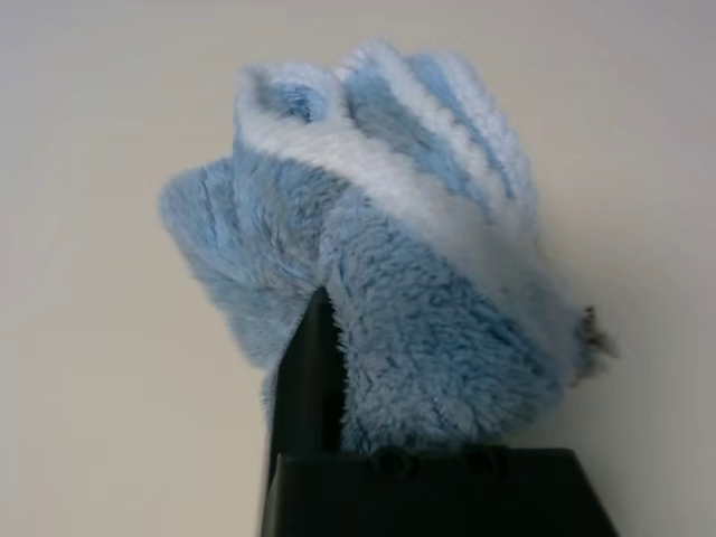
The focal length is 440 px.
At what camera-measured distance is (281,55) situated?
0.258m

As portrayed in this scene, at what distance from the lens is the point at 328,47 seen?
25.8 cm

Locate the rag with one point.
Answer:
(380, 258)
